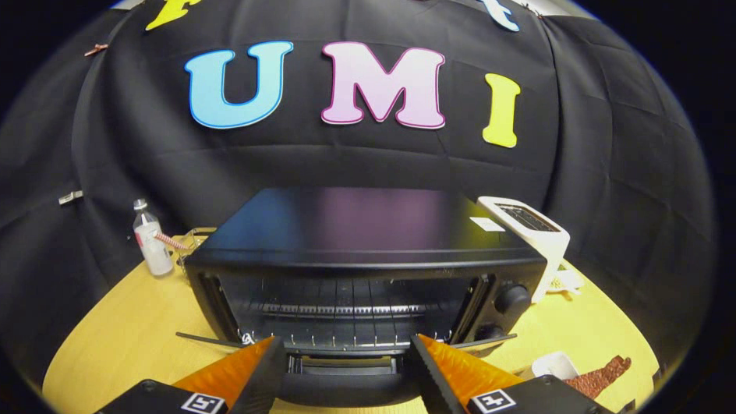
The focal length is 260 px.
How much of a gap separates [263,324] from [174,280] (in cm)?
27.1

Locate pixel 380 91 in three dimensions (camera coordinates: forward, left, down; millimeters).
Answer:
(662, -41, -380)

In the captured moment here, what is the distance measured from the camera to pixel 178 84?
20.33 inches

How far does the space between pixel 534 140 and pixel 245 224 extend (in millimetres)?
986

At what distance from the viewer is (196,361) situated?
0.707 feet

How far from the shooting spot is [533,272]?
194 mm

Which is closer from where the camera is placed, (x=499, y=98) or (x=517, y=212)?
(x=517, y=212)

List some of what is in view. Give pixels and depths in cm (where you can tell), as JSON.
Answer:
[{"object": "small white dish", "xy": [554, 364]}, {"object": "white pop-up toaster", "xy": [529, 229], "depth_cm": 34.5}, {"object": "wire rack", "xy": [337, 311]}, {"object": "black toaster oven", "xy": [337, 233], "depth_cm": 22.3}, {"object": "clear bottle", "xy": [151, 241]}]

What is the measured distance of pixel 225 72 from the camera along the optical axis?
55.0 cm

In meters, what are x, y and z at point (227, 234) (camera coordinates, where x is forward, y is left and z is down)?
(0.209, 0.129, 0.026)

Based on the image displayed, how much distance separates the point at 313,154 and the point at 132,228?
654mm

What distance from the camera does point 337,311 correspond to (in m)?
0.309

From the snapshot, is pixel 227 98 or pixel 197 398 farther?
pixel 227 98

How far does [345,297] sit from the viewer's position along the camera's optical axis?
32.8 cm

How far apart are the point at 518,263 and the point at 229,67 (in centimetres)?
81.5

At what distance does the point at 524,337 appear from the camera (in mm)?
286

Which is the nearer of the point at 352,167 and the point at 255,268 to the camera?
the point at 255,268

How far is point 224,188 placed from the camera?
661 millimetres
